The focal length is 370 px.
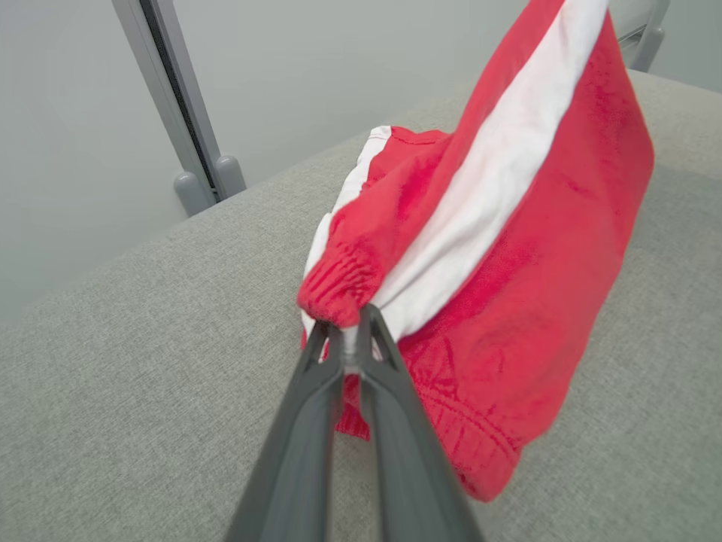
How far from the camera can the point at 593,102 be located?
8.58 inches

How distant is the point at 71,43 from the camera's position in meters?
0.41

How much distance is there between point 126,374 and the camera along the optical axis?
0.20 m

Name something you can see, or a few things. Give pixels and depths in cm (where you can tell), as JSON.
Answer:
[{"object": "grey metal rail", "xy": [177, 97], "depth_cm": 53.2}, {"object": "garment", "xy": [517, 248]}]

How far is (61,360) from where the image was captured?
0.21m

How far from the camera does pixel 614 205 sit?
216mm

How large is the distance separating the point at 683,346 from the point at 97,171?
626mm

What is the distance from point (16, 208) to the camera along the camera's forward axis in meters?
0.45

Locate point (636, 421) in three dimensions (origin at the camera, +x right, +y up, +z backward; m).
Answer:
(0.127, -0.070, -0.165)

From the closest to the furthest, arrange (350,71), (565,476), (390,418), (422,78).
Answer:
(390,418)
(565,476)
(350,71)
(422,78)

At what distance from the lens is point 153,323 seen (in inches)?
8.72

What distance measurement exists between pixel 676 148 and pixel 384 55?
21.23 inches

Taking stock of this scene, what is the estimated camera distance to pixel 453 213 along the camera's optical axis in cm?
13.6

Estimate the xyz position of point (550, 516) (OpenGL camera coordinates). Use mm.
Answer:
(76, -98, -140)

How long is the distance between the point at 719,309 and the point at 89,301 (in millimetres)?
394

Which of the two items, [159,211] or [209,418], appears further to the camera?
[159,211]

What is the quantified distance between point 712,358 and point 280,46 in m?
0.63

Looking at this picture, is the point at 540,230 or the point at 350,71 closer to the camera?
the point at 540,230
